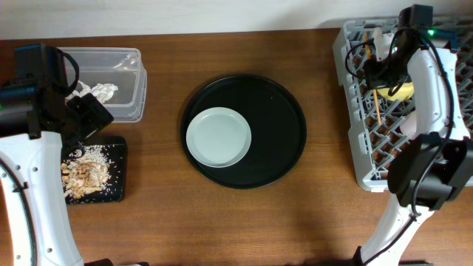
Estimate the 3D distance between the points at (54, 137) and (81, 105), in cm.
17.8
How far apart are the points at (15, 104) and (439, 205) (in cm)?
61.5
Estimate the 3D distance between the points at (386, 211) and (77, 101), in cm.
58.2
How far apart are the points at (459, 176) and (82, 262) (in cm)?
53.7
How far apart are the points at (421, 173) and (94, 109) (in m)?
0.55
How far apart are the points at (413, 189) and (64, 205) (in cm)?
50.3
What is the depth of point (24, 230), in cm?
37.2
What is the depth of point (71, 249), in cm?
40.0
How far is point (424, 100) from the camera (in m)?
0.55
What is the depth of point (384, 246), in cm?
62.3
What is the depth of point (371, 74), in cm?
77.0
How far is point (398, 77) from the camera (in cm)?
72.9
